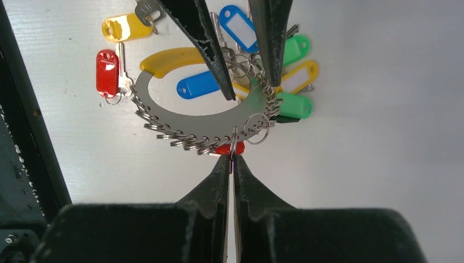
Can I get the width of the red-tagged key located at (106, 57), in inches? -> 0.9 inches.
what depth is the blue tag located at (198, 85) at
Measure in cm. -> 23.9 centimeters.
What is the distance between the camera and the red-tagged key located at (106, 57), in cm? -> 23.3 centimeters.
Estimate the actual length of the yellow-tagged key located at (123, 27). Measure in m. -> 0.041 meters.
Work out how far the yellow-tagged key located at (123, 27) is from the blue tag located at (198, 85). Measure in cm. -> 8.7 centimeters.
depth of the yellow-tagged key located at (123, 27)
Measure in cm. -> 22.0 centimeters.
